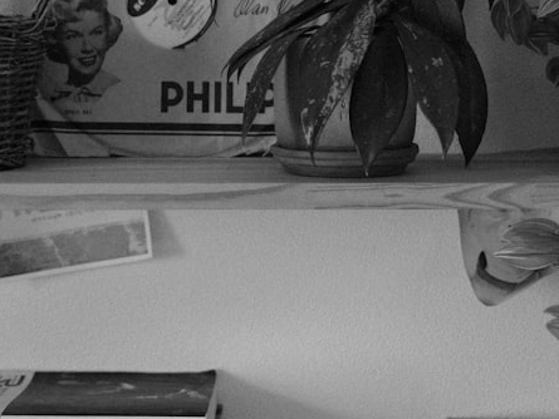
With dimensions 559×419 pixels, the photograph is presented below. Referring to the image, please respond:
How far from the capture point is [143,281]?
4.48 ft

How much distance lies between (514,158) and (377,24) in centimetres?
34

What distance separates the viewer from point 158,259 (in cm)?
136

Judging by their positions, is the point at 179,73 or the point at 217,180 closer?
the point at 217,180

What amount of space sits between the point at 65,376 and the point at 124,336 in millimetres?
88

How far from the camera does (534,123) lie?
1327 millimetres

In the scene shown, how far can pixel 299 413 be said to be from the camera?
1.38 m

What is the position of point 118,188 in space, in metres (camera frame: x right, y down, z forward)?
(-0.16, -0.02, 1.07)

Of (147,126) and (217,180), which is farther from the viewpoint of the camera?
(147,126)

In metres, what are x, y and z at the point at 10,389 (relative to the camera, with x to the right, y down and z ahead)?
(-0.32, 0.21, 1.29)

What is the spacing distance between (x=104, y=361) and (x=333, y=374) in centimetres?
29

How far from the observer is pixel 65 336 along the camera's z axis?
54.2 inches

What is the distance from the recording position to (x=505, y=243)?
110 cm

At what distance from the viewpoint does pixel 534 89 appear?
4.34 ft

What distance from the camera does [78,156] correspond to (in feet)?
4.33

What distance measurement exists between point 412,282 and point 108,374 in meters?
0.39

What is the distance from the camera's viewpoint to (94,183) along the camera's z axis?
1076mm

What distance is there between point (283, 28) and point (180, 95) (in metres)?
0.29

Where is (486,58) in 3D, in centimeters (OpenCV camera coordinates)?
(25, -19, 133)

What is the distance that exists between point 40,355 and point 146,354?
0.13 metres

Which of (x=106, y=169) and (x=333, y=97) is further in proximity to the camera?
(x=106, y=169)
